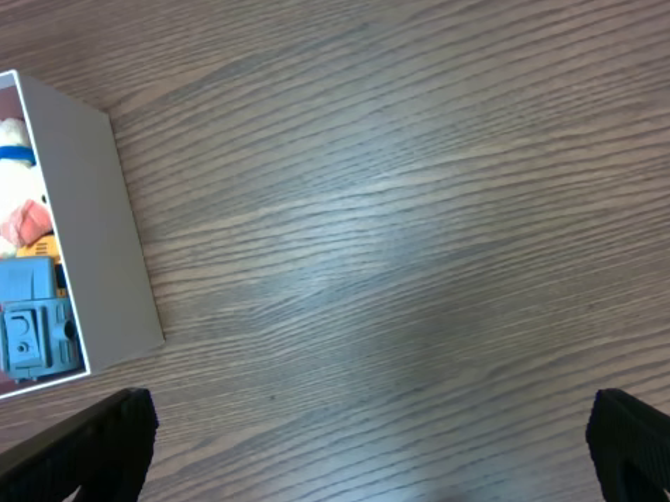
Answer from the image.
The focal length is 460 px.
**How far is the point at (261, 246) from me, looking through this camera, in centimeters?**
Approximately 36.3 centimeters

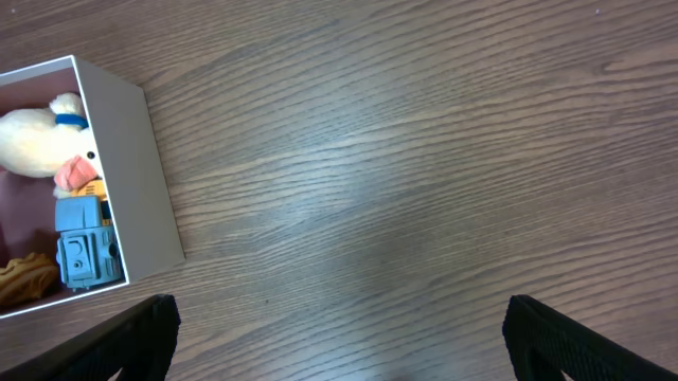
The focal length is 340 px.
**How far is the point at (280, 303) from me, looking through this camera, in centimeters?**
Approximately 35.6 centimeters

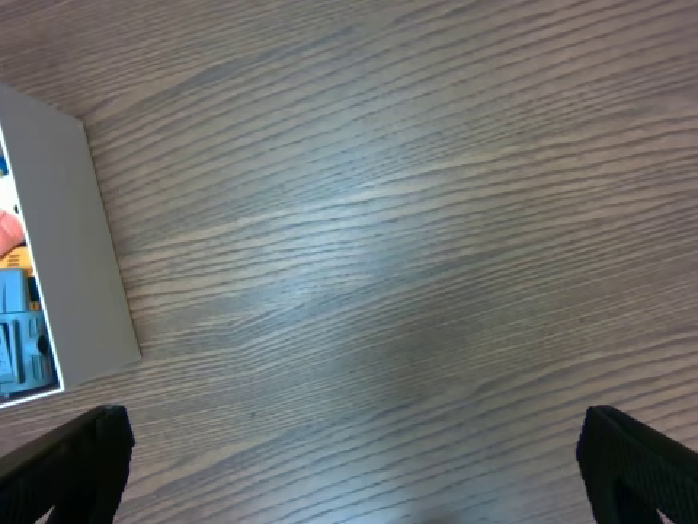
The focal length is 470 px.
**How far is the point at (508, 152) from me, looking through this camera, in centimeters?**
Approximately 34.8 centimeters

